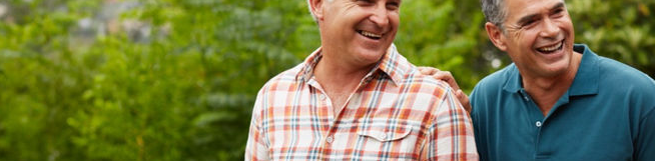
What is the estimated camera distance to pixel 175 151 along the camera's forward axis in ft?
12.6

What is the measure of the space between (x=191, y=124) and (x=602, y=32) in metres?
2.76

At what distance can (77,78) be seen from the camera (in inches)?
183

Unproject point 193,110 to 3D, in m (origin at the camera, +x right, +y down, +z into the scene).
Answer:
(-0.60, 0.14, 3.88)

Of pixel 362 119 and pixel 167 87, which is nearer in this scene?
pixel 362 119

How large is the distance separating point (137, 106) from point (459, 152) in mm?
2420

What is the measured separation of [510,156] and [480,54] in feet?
14.2

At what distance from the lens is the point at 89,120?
166 inches

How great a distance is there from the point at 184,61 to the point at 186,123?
35 cm

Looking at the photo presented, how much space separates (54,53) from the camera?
4.75 meters

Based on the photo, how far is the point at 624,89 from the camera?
5.92 ft

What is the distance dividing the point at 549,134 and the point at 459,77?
2356mm

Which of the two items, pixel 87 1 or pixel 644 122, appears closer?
pixel 644 122

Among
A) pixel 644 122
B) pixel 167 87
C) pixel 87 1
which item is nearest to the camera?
pixel 644 122

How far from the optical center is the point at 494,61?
5.50 m

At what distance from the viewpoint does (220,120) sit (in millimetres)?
3823

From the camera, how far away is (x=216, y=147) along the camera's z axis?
3.90 meters

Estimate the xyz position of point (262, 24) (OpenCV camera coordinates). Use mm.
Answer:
(-272, -235, 3636)

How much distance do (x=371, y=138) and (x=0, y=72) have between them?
139 inches

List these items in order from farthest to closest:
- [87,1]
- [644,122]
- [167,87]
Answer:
[87,1] > [167,87] > [644,122]

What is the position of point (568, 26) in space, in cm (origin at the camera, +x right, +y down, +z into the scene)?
(49, -11, 184)

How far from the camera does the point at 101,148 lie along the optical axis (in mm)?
3937

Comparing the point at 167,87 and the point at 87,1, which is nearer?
the point at 167,87
